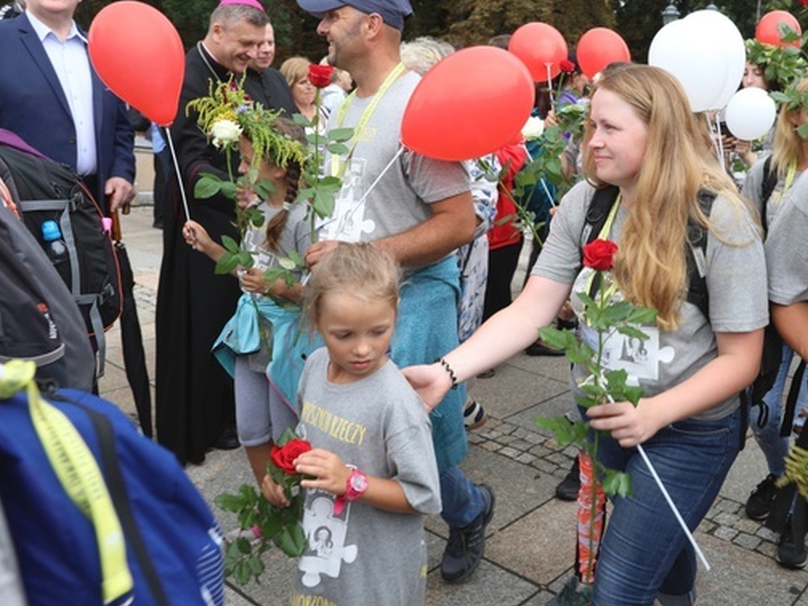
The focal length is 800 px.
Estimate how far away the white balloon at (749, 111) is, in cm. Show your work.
Opposite edges: (749, 87), (749, 142)
Actual span: about 28.2 cm
Span in pixels = 142 - 87 = 55 px
Distance from the camera = focal length * actual span / span in pixels = 800 * 28.2 / 55 = 410.2 cm
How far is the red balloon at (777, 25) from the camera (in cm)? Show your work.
Opposite edges: (755, 30), (801, 30)
Actual span: about 32.7 cm
Span in pixels = 801 - 755 = 46 px
Distance from the camera = focal length * actual span / span in pixels = 800 * 32.7 / 46 = 568.7 cm
